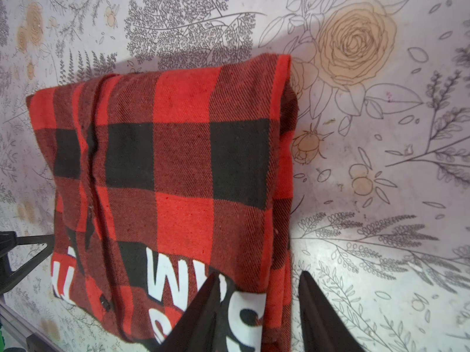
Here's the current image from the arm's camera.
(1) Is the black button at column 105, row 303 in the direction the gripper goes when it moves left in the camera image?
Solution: Yes
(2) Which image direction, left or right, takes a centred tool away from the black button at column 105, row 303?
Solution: Right
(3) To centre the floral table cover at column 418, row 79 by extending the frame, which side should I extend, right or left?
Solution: Right
